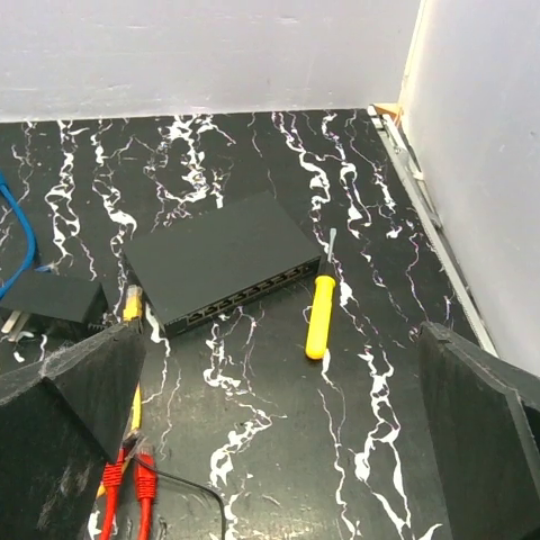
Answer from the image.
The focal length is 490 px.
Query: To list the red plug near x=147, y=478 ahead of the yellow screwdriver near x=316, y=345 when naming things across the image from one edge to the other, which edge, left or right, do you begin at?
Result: Left
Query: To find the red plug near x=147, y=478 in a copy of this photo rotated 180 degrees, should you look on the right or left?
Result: Right
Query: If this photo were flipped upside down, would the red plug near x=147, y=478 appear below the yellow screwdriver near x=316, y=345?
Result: No
